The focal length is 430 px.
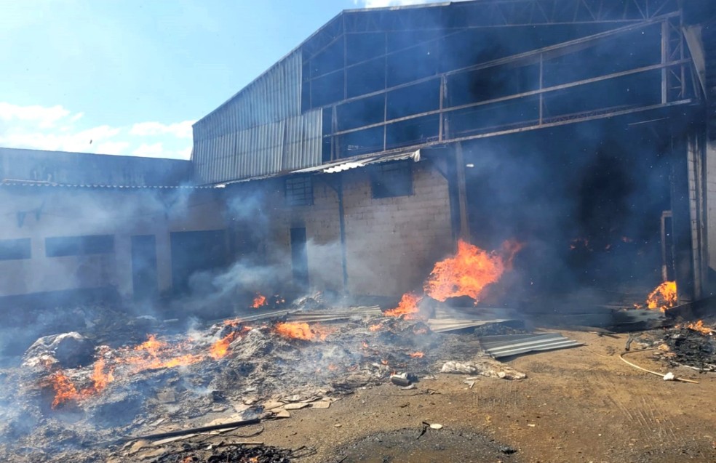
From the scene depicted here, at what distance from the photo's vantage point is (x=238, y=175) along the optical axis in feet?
66.4

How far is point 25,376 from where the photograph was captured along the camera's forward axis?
800cm

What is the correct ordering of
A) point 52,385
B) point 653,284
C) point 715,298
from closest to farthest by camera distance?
point 52,385 → point 715,298 → point 653,284

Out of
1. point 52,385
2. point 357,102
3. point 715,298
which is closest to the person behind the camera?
point 52,385

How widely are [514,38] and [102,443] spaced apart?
14.2 metres

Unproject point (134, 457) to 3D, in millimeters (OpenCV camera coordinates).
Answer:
(-2837, 2869, 5453)

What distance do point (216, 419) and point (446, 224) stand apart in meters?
8.48

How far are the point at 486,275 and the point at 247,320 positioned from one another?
23.6ft

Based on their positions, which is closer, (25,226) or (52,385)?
(52,385)

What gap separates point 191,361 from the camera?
8820 millimetres

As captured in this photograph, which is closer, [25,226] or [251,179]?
[25,226]

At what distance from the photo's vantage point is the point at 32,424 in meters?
6.25

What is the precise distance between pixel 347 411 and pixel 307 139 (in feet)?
41.1

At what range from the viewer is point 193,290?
17953mm

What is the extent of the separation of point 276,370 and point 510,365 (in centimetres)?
430

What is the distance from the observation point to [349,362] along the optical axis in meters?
8.30

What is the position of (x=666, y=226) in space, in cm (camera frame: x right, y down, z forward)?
(824, -14, 1151)

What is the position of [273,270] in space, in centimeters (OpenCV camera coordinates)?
(-347, 161, 1762)

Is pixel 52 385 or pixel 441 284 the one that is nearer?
pixel 52 385

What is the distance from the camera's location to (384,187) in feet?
46.6

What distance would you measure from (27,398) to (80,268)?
9.43 m

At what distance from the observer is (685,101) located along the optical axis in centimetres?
944

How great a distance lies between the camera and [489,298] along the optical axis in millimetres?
13016
